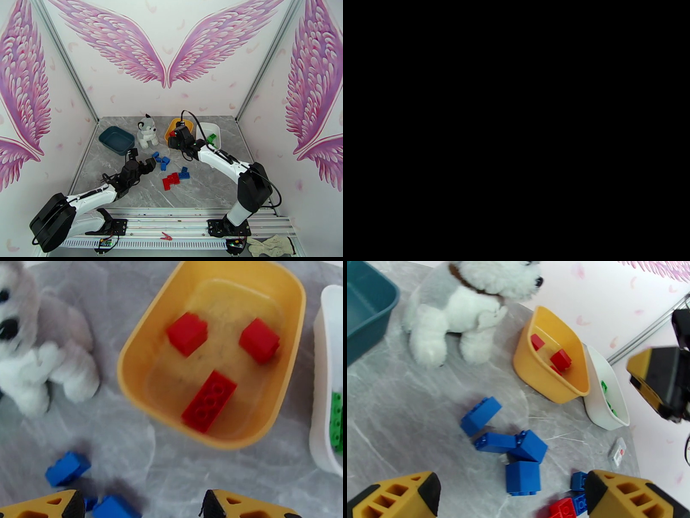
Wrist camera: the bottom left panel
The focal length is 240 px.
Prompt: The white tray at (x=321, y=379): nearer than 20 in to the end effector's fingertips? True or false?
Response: True.

